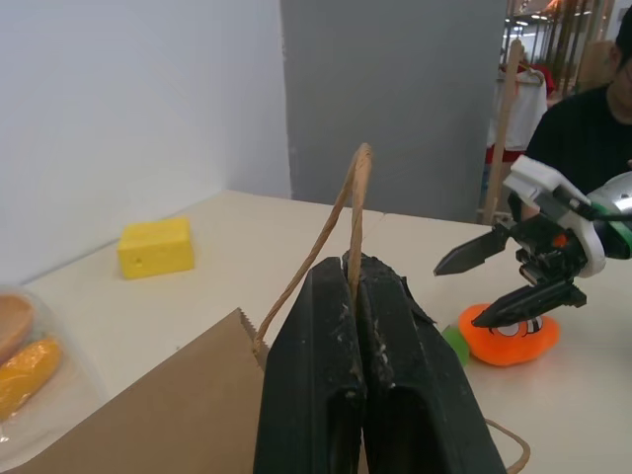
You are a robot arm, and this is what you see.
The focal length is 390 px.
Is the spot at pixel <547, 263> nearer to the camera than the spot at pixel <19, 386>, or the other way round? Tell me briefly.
The spot at pixel <547, 263> is nearer.
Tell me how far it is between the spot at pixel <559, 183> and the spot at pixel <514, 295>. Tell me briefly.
approx 0.091 meters
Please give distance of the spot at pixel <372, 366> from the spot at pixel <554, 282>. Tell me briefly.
Just about 0.297 meters.
